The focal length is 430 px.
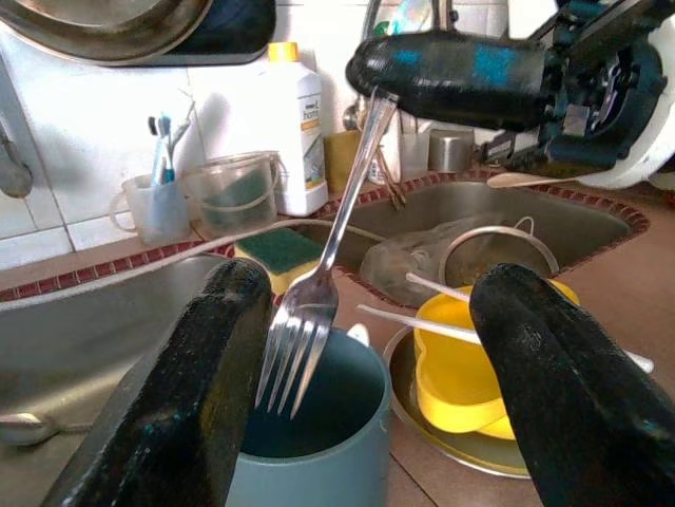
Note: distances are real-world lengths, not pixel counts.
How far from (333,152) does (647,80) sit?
560 millimetres

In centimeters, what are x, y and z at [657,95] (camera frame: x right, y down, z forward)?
(10.9, -5.3, 14.2)

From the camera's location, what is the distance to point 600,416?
59 millimetres

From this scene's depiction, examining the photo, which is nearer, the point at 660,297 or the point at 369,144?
the point at 369,144

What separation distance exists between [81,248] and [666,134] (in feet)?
1.96

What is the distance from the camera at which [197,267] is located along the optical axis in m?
0.53

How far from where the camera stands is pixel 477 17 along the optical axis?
78.5cm

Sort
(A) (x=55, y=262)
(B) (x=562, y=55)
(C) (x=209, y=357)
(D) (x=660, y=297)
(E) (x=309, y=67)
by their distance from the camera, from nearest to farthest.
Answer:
(C) (x=209, y=357)
(B) (x=562, y=55)
(D) (x=660, y=297)
(A) (x=55, y=262)
(E) (x=309, y=67)

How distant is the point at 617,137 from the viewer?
14.7cm

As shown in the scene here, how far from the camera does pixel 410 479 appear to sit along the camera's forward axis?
9.39 inches

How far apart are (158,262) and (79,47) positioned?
0.24m

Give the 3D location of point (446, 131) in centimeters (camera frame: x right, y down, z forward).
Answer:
(20.0, -22.1, 78.0)

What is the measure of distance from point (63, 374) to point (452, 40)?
0.55 metres

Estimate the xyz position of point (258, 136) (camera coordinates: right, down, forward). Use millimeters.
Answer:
(-112, -160, 593)

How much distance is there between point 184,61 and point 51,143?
185 millimetres

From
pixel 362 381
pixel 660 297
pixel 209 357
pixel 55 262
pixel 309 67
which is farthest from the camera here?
pixel 309 67

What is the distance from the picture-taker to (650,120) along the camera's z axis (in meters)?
0.14

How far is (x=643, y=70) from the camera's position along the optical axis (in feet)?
0.46

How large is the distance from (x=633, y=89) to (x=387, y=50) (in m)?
0.09

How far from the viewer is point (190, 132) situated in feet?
1.89

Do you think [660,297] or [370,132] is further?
[660,297]

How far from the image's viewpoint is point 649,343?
0.33 metres

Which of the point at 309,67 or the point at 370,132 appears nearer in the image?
the point at 370,132
